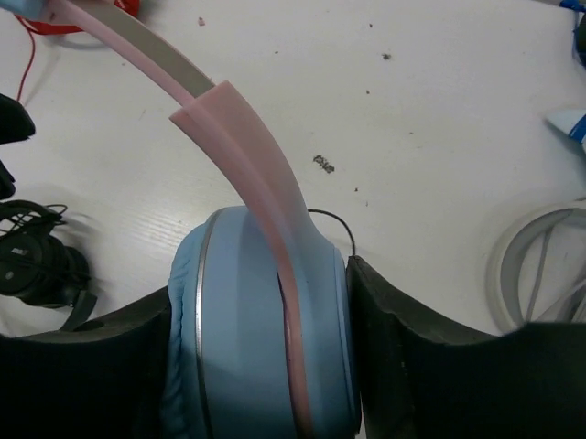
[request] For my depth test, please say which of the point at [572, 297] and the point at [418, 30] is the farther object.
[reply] the point at [418, 30]
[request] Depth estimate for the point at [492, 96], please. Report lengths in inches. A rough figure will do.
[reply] about 17 in
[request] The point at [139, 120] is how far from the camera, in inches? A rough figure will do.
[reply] about 18 in
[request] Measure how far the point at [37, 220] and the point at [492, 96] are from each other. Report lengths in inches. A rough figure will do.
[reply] about 21 in
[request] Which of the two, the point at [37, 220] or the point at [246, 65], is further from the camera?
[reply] the point at [246, 65]
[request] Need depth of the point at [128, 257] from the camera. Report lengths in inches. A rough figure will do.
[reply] about 16 in
